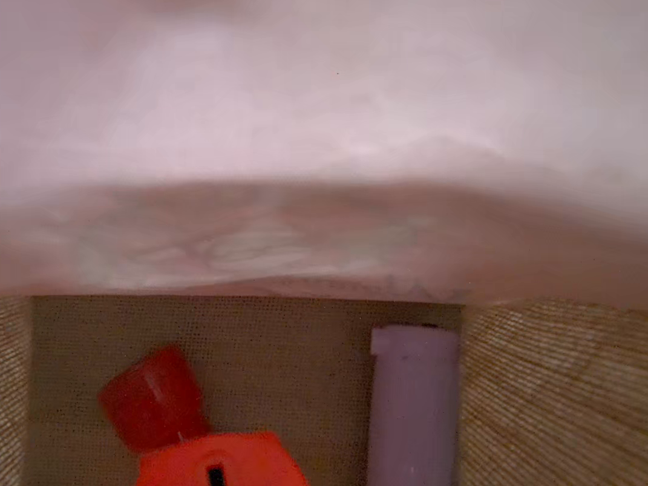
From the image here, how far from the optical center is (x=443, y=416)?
193mm

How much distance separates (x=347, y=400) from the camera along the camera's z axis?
0.691ft

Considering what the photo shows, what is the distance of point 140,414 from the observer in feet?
0.546

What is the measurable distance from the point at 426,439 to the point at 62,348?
18.5cm

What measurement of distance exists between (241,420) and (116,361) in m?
0.073

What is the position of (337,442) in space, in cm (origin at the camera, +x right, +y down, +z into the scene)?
(0.6, 9.6, 20.8)

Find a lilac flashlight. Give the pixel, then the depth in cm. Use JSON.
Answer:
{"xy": [409, 449], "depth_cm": 18.8}

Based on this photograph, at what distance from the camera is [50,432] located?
0.183 meters

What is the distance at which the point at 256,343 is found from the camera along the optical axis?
205 millimetres

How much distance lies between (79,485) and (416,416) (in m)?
0.175

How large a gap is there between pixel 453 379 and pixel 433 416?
18 mm

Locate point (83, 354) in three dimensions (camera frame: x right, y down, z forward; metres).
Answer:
(-0.128, 0.055, 0.190)

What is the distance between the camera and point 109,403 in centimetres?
16.7

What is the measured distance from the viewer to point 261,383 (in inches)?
8.02

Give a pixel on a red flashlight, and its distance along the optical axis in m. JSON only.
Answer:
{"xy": [153, 402], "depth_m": 0.167}

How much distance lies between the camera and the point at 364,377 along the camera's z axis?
0.213 metres
